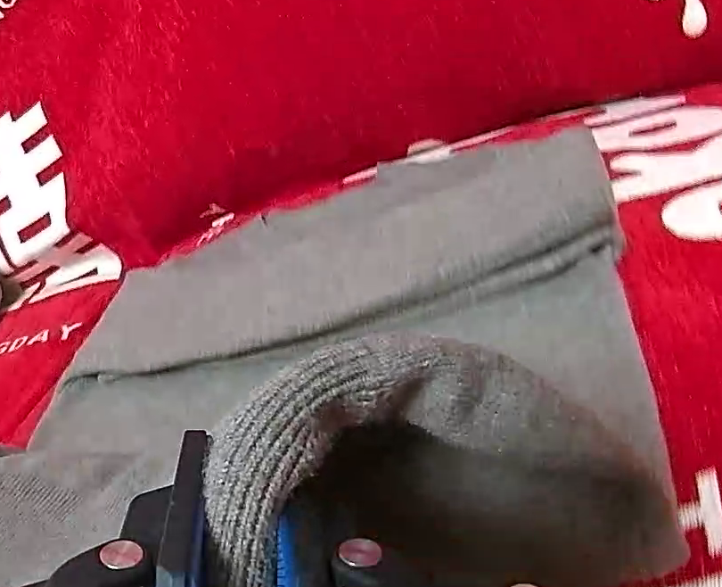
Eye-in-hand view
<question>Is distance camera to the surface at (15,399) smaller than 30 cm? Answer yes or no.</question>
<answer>no</answer>
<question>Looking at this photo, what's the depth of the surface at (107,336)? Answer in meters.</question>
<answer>0.419 m</answer>
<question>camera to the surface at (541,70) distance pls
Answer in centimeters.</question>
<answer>42.8 cm</answer>
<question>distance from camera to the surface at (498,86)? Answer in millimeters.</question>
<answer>448 mm</answer>
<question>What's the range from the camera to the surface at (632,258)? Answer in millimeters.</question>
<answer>271 mm</answer>
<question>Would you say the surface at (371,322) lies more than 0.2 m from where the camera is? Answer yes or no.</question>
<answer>yes</answer>
